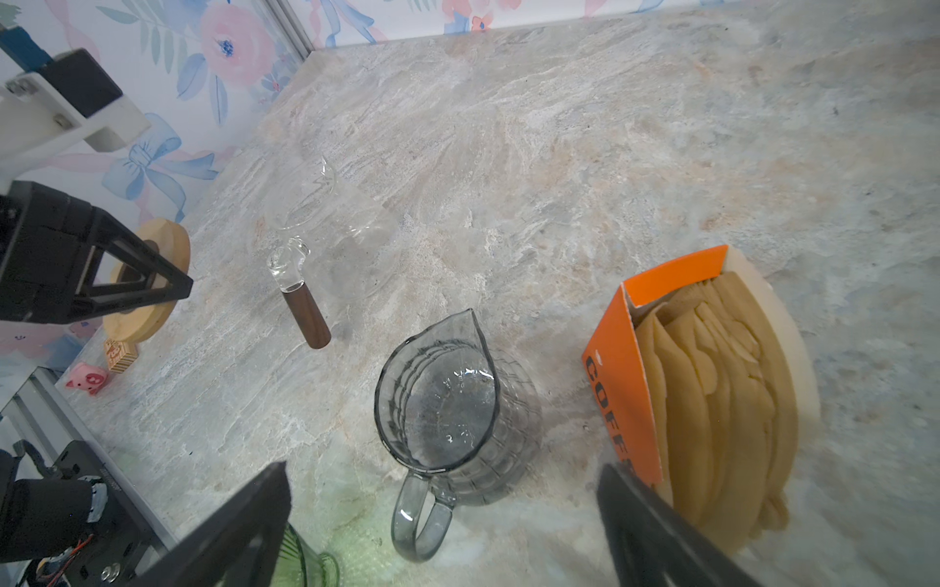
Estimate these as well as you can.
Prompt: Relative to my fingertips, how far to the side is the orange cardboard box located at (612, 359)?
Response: 9.8 centimeters to the right, more or less.

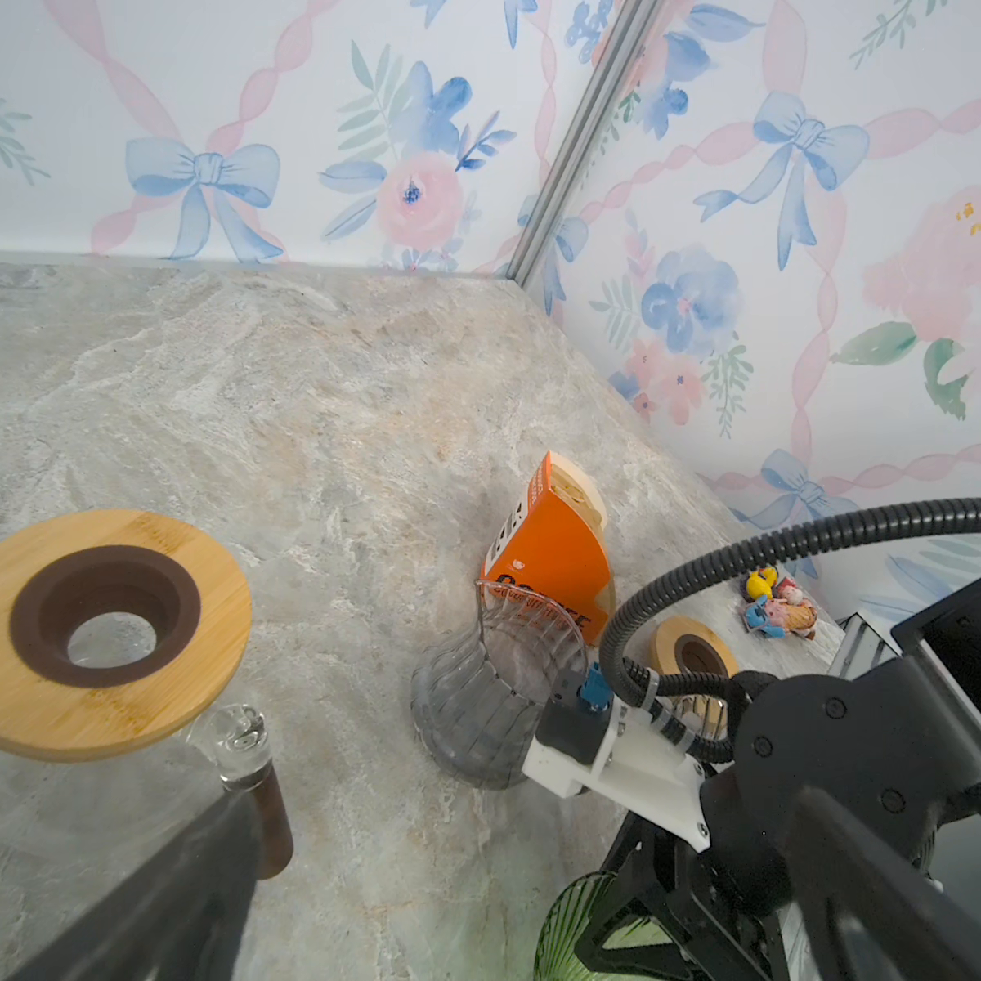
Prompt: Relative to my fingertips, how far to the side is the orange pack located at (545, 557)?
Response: 1.6 centimeters to the right, more or less.

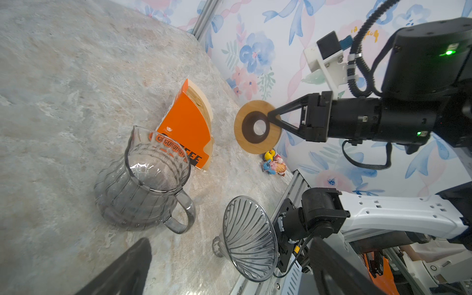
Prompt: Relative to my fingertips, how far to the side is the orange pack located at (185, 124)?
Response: 7.8 centimeters to the left, more or less.

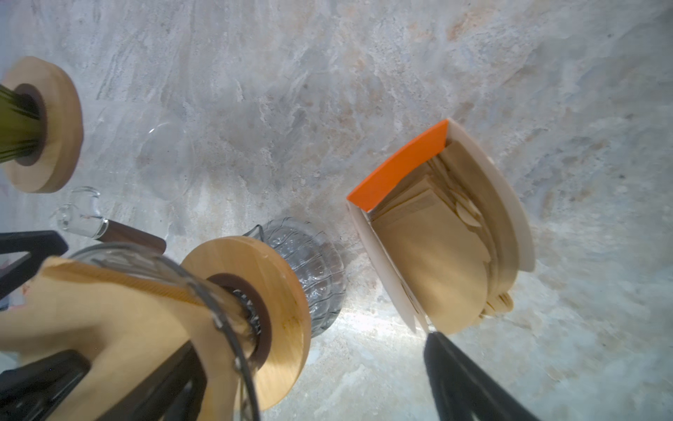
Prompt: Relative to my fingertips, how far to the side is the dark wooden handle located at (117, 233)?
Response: 19.1 centimeters to the left, more or less.

